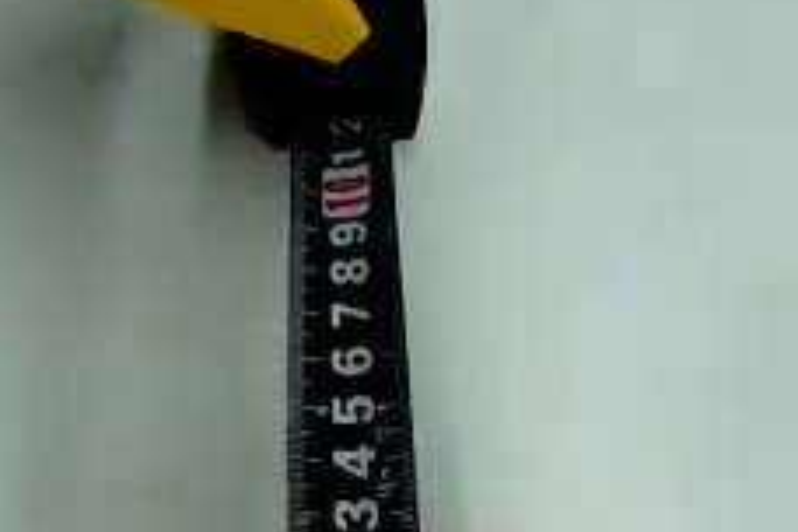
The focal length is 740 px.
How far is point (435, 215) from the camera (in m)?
0.167
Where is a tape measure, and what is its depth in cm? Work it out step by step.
Position in the image: (351, 463)
Opposite edges: (293, 408), (408, 401)
Size in the image = sqrt((408 - 293)^2 + (408 - 401)^2) = 115 px
Real size ≈ 2.0 cm
Distance = focal length * real size / size in the image = 740 * 2.0 / 115 = 12.9 cm
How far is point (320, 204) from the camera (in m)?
0.149
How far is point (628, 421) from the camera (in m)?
0.140
